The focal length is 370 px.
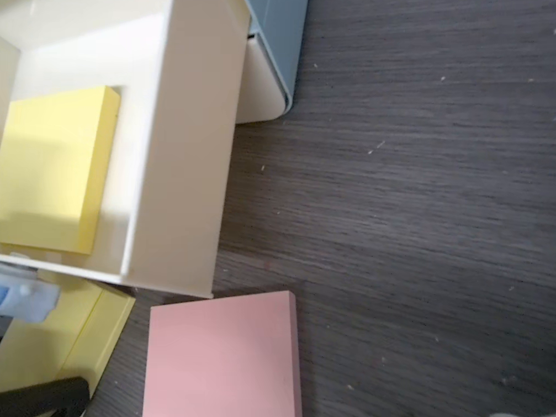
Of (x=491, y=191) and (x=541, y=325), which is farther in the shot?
(x=491, y=191)

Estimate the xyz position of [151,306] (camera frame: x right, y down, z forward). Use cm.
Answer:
(-7.3, 5.3, 20.1)

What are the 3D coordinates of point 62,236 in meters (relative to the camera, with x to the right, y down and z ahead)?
(-0.099, 0.012, 0.159)

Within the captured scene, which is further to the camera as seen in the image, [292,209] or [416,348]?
[292,209]

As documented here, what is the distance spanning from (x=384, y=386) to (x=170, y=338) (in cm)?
10.0

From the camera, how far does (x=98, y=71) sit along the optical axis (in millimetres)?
192

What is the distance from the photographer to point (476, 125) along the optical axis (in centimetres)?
17.8

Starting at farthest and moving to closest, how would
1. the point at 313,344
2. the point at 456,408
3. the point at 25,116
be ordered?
the point at 25,116 → the point at 313,344 → the point at 456,408

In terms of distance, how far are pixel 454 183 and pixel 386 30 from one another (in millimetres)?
92

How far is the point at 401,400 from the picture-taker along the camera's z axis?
0.472 ft

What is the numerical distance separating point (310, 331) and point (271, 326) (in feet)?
0.059

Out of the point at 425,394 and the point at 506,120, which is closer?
the point at 425,394

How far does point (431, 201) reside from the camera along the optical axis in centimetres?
17.0

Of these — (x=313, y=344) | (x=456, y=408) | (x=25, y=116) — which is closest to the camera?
(x=456, y=408)

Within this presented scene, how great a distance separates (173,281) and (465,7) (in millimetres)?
188

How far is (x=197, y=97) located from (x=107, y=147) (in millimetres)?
66

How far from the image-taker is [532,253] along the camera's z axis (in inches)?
5.91

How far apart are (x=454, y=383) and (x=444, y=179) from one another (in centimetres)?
7.8

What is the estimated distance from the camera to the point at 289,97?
0.672 feet

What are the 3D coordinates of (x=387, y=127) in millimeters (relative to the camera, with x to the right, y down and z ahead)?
(52, -35, 192)

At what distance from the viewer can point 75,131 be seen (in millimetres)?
172

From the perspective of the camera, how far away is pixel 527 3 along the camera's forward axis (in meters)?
0.192

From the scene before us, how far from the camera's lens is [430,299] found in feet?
0.508
